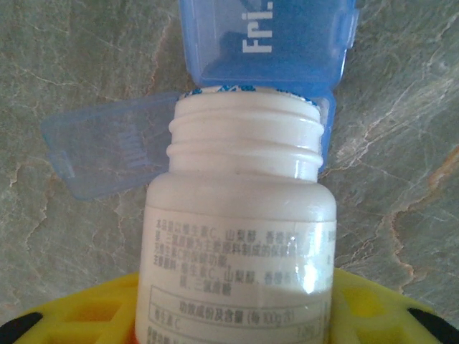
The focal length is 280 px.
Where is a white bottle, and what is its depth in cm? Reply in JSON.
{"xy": [238, 241], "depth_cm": 5.3}
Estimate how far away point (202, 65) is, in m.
0.073
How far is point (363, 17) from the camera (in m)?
0.079
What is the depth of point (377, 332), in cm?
5.7
